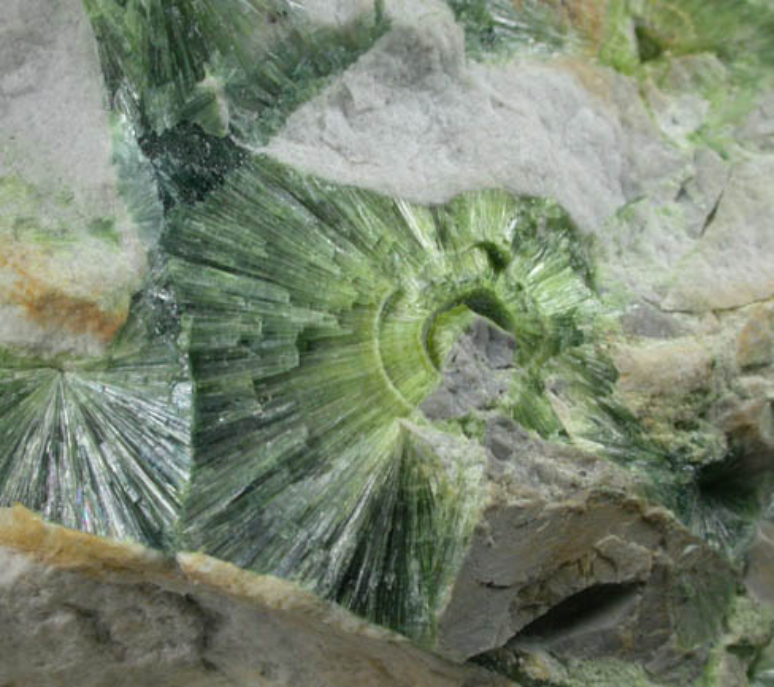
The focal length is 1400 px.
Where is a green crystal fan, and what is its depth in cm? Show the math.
Pixel: (352, 373)
Opposite edges: (295, 578), (400, 202)
Span in the image = √((400 − 295)² + (578 − 202)²) = 390 px
True span ≈ 2.0 cm
Depth = focal length × true span / span in the image = 1400 × 2.0 / 390 = 7.2 cm
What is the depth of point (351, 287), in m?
0.073
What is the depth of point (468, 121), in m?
0.081
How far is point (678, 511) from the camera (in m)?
0.076
